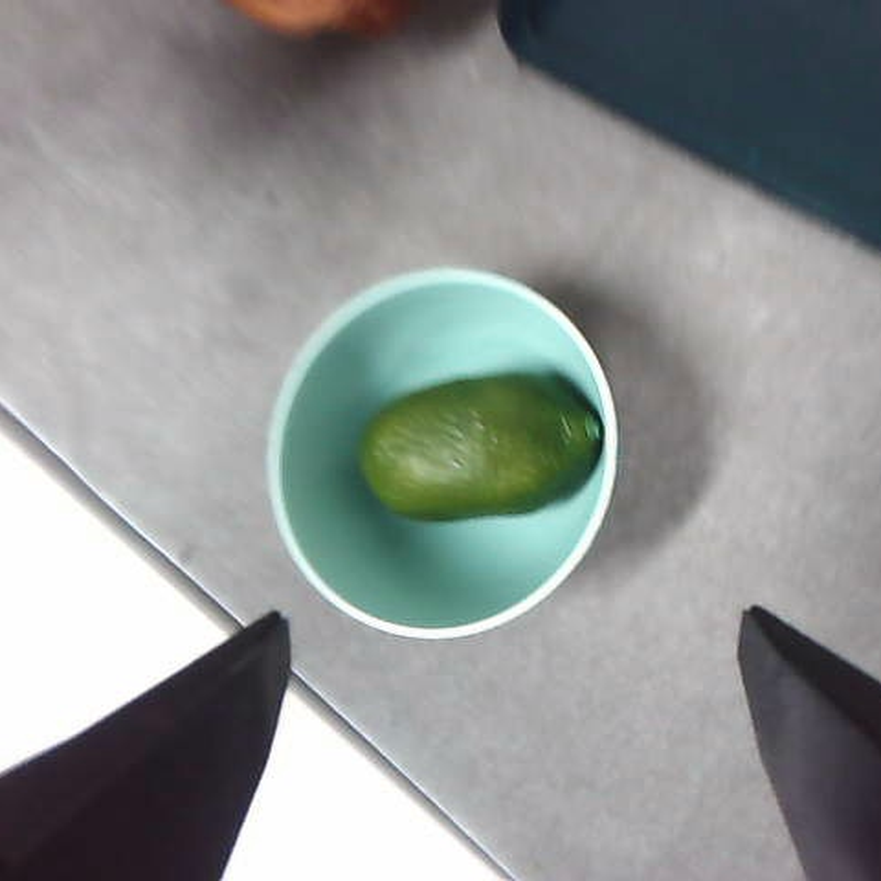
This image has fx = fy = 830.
Q: Move the jaws to point at the teal bowl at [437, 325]: how far each way (centimetres)?
A: left: 2.8 cm; up: 0.1 cm
Q: Ignoring left-right and up-down, how far ahead of the fingers along the gripper's axis is the teal bowl (centimetres)?
A: ~19.2 cm
